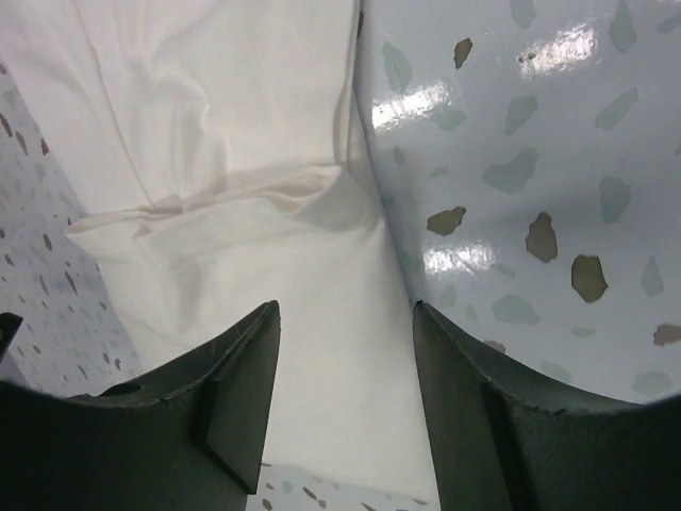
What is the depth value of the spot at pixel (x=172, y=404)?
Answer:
0.061 m
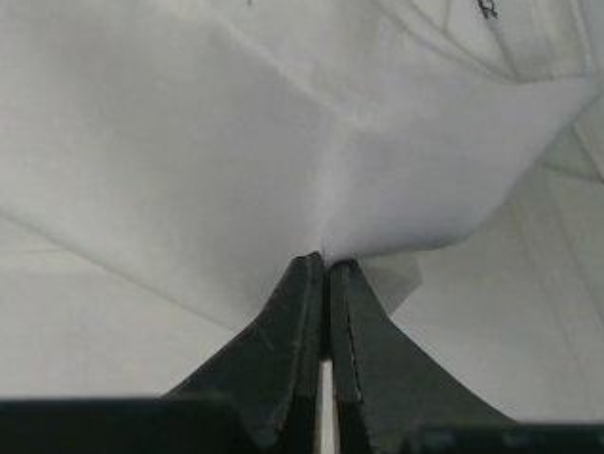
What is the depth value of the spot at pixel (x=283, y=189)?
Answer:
0.188 m
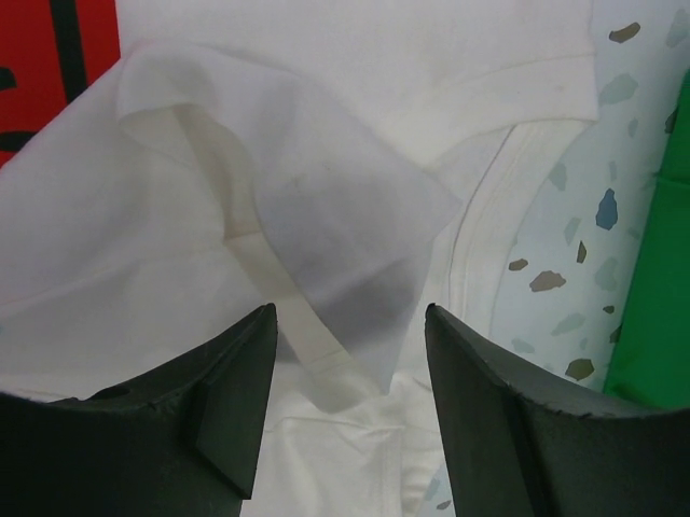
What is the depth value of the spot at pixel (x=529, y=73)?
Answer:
0.163 m
